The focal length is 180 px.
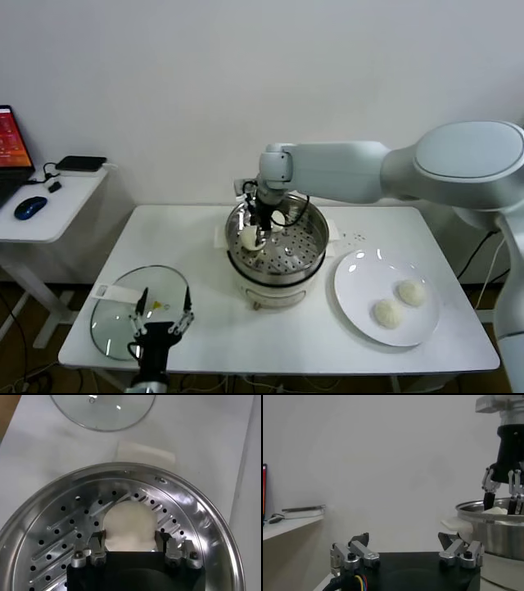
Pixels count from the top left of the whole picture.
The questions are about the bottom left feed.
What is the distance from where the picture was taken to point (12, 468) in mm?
375

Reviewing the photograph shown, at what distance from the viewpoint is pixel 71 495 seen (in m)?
0.25

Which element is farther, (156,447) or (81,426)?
(156,447)

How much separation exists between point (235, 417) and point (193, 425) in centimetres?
14.3

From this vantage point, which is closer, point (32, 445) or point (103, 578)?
point (103, 578)

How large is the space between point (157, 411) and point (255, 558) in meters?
0.47

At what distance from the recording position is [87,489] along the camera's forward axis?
10.03 inches

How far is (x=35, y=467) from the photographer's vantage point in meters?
0.39

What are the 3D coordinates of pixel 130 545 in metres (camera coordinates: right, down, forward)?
(0.000, 0.068, 0.231)

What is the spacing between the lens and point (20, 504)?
0.37 meters

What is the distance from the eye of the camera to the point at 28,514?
0.19m

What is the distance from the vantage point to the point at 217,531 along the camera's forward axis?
220mm

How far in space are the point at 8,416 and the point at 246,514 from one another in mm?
1351

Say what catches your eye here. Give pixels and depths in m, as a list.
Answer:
- perforated tray [57,544]: 0.240 m

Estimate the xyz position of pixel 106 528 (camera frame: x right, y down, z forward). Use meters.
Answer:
(-0.033, 0.048, 0.237)

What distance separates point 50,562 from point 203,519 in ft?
0.70

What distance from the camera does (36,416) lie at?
40.2 centimetres

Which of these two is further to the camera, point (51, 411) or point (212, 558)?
point (51, 411)
